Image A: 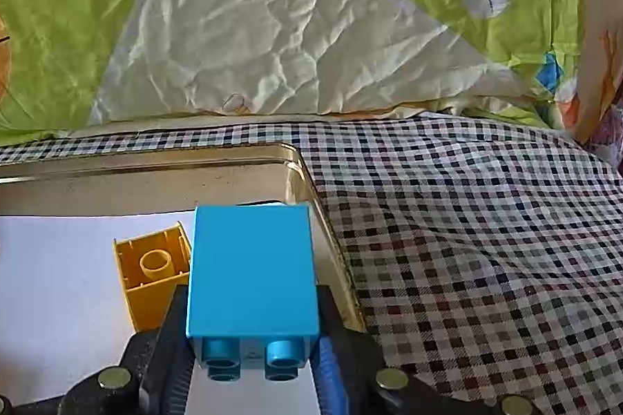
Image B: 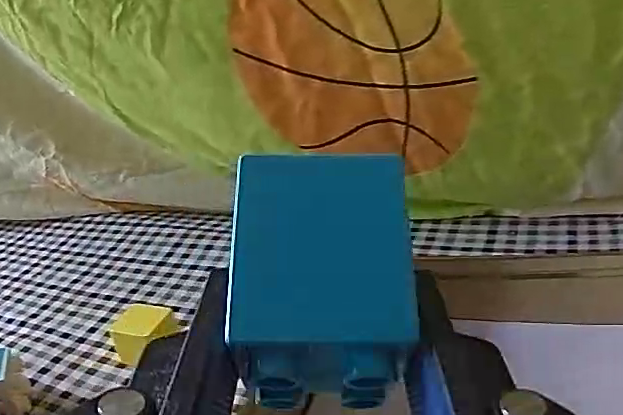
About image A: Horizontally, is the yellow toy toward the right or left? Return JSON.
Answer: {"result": "left"}
